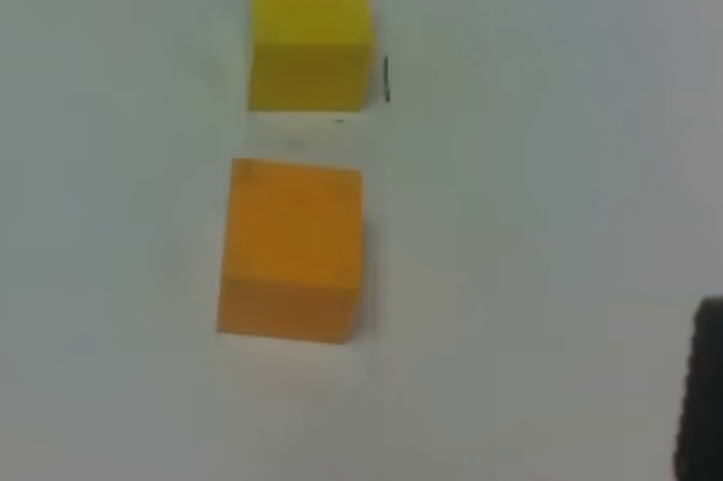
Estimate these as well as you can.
Input: State the lateral offset of the yellow cube located at [309, 31] with respect to the gripper tips.
Output: The horizontal offset in the image from the tool tip to the yellow cube located at [309, 31] is 3.5 centimeters right.
Input: Which side would I find the orange cube located at [289, 250] on relative to my fingers, left or right?
Output: The side of the gripper that the orange cube located at [289, 250] is on is the right.
Input: How far is it, along the gripper's heading, from the fingertips to the yellow cube located at [309, 31]?
Output: Moving straight along its axis, the tool tip reaches the level of the yellow cube located at [309, 31] after 27.8 centimeters.
Input: Along the approach axis only, how far from the fingertips to the orange cube located at [289, 250]?
Output: The axial distance from the jaws to the orange cube located at [289, 250] is 20.9 centimeters.
